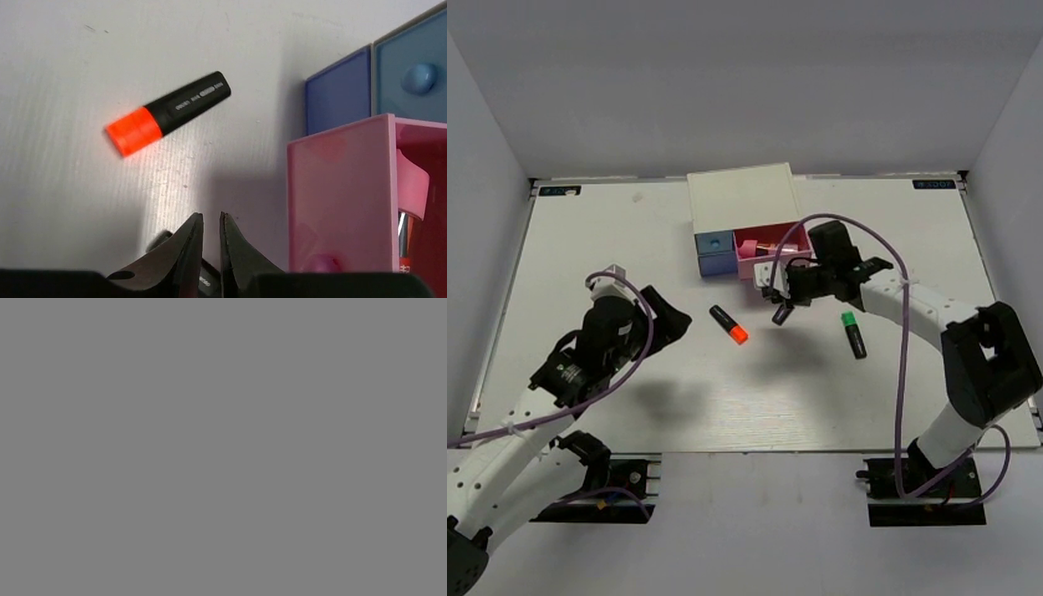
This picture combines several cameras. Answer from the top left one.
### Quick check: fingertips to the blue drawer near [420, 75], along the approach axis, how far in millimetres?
88 mm

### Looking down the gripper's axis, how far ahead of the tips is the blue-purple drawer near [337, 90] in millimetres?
147 mm

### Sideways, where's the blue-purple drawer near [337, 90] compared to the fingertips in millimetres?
right by 103 mm

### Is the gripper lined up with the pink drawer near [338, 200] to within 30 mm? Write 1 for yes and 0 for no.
0

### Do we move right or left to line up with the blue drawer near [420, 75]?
right

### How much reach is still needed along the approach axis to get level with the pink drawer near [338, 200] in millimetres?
10 mm

